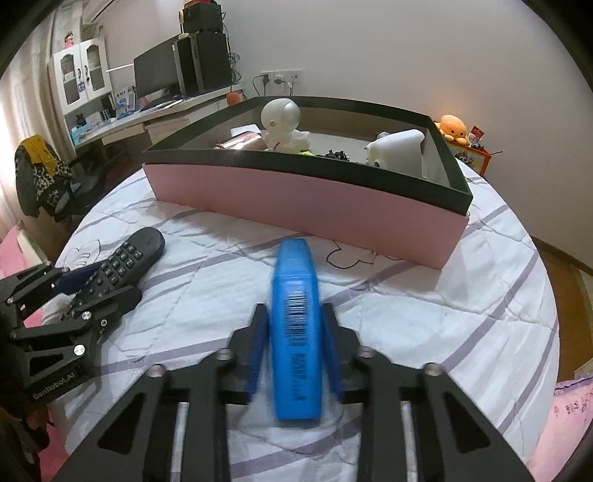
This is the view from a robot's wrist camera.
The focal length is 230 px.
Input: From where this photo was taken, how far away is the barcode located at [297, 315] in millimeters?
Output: About 103 millimetres.
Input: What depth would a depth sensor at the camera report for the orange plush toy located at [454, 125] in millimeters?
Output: About 722 millimetres.
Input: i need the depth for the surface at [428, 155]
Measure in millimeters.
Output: About 211 millimetres.
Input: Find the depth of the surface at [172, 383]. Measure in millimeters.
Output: About 64 millimetres.
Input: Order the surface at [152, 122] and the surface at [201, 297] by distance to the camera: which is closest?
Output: The surface at [201, 297].
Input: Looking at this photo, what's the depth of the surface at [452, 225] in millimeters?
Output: About 107 millimetres.
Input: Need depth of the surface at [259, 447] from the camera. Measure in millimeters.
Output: About 70 millimetres.
